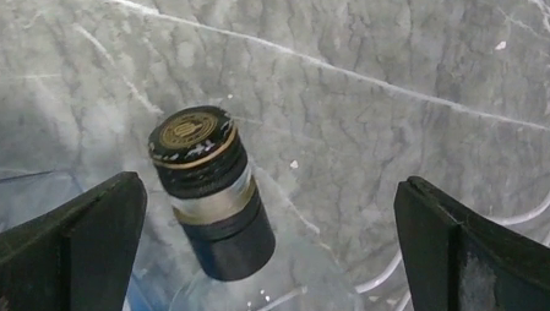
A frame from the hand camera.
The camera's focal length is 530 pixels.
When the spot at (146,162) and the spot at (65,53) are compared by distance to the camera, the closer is the spot at (65,53).
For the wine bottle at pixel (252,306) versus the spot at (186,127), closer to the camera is the spot at (186,127).
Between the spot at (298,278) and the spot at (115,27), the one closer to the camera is the spot at (115,27).
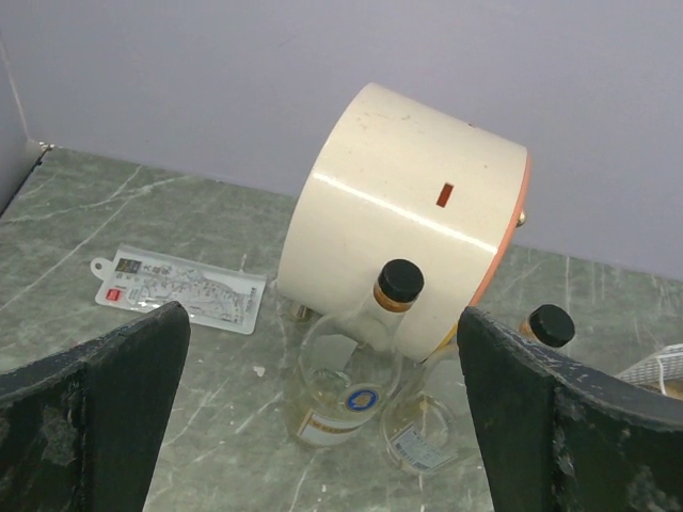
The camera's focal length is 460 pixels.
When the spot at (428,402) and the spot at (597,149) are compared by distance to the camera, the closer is the spot at (428,402).
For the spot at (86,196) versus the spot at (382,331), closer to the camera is the spot at (382,331).
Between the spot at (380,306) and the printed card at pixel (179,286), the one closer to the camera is the spot at (380,306).
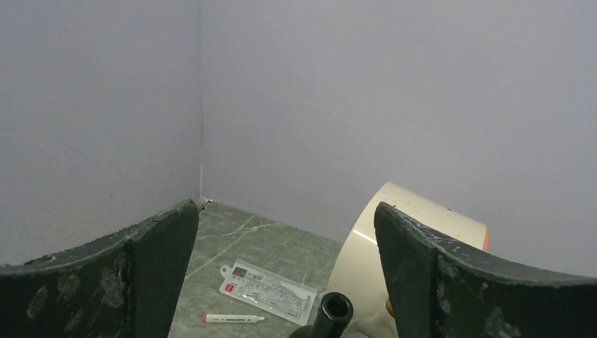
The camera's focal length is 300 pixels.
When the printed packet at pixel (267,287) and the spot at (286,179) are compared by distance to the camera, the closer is the printed packet at pixel (267,287).
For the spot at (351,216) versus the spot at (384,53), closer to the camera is the spot at (384,53).
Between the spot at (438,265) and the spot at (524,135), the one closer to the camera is the spot at (438,265).
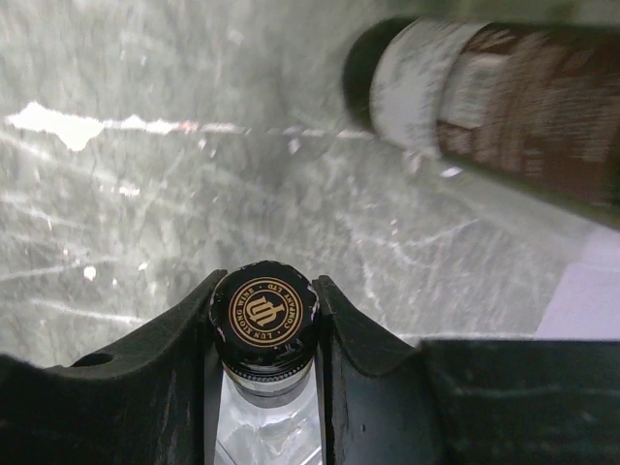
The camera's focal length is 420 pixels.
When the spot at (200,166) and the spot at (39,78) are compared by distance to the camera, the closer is the spot at (39,78).
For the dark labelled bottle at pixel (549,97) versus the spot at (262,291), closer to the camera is the spot at (262,291).
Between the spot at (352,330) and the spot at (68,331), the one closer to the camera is the spot at (352,330).
